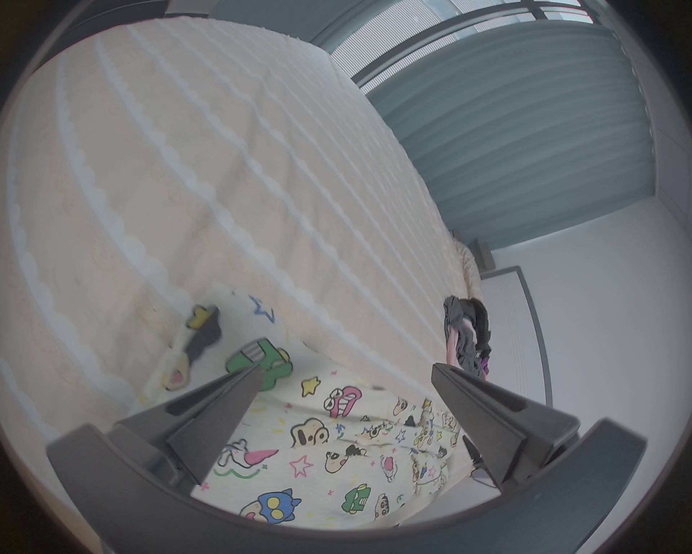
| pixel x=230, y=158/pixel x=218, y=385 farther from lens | pixel x=230, y=158 |
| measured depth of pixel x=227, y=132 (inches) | 6.2 |
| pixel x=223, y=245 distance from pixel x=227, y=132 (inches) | 5.7 |
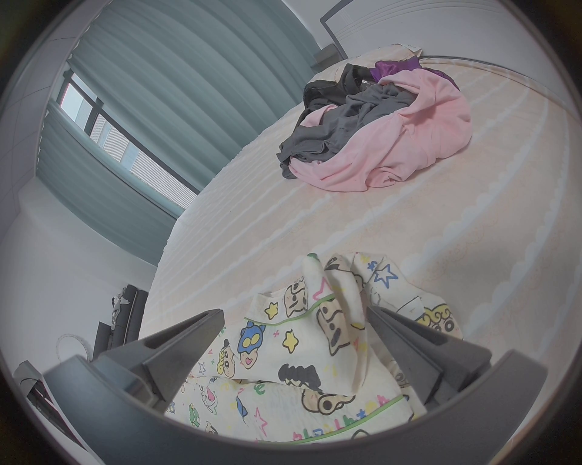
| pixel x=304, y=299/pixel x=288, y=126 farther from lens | pixel x=288, y=126 |
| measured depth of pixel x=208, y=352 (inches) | 8.0 |
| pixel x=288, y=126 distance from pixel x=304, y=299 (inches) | 28.8 |
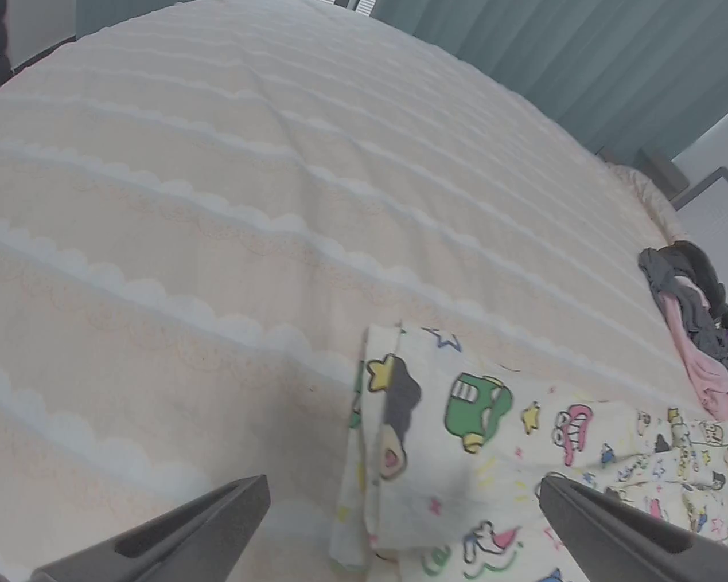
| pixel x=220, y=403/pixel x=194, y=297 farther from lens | pixel x=194, y=297 |
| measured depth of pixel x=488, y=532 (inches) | 3.9 |
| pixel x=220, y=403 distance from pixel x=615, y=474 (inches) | 10.9 |
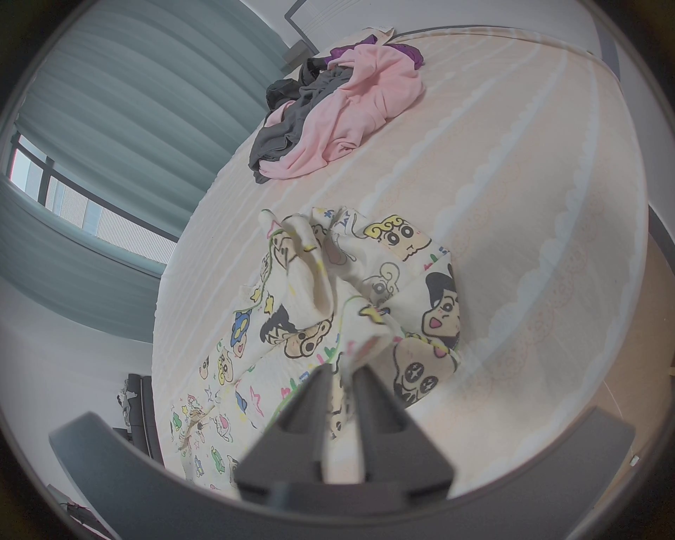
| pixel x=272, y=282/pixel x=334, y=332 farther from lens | pixel x=272, y=282 |
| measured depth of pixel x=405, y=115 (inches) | 7.7 |
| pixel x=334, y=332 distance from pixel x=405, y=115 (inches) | 11.2 |
